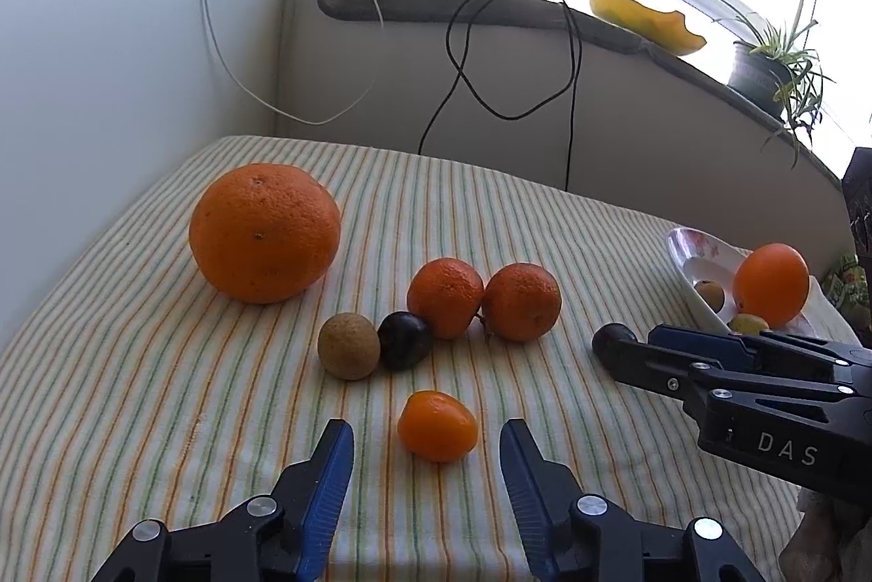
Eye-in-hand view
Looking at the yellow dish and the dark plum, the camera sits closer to the dark plum.
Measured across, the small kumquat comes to 3 centimetres.
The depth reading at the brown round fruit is 15 centimetres.
